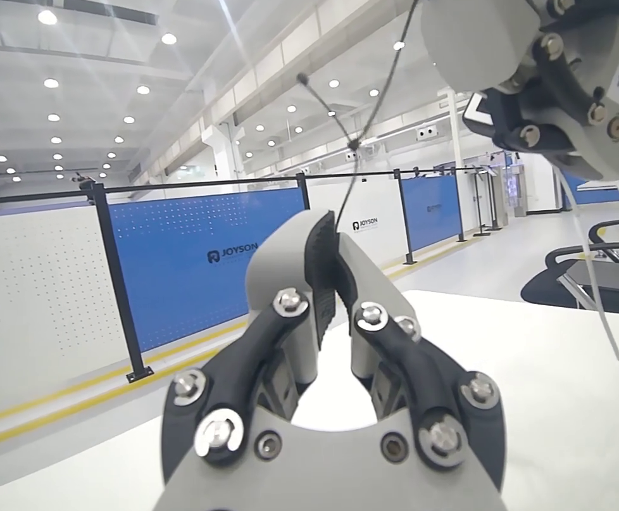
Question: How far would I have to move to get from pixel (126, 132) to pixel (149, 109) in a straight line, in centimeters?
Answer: around 82.3 centimeters

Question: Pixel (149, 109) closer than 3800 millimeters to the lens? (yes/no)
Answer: no

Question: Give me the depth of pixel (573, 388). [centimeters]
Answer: around 33.1 centimeters

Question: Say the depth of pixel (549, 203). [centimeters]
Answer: around 391.0 centimeters

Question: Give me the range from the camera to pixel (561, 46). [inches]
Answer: around 3.7 inches

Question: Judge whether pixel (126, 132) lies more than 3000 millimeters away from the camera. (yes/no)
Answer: yes

